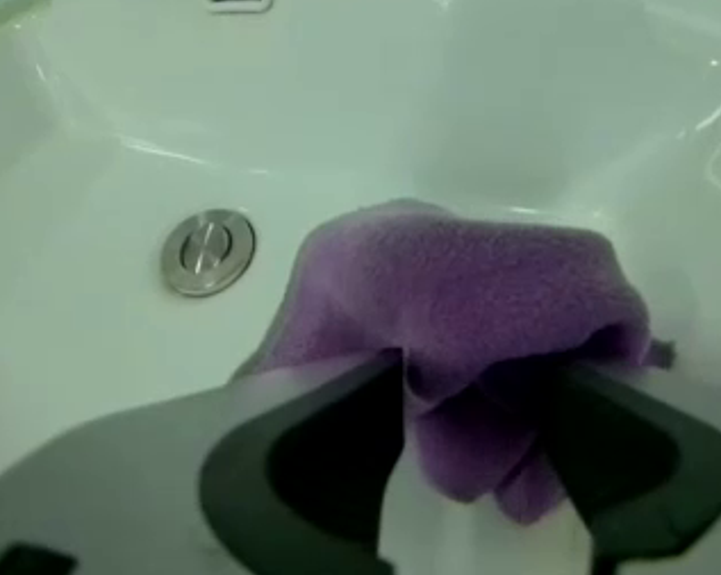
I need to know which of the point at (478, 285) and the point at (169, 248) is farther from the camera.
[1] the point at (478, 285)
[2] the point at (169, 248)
[2] the point at (169, 248)
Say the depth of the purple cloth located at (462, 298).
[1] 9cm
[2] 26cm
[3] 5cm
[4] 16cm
[1] 9cm
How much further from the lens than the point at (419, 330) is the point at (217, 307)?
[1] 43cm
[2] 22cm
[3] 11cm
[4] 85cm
[3] 11cm
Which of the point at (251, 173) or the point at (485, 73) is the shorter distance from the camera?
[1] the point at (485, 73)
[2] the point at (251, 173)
[1] the point at (485, 73)
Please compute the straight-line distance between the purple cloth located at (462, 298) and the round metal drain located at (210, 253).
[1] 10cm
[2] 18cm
[2] 18cm
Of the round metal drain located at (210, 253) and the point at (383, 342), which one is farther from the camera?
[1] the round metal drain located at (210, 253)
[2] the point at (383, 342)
[1] the round metal drain located at (210, 253)
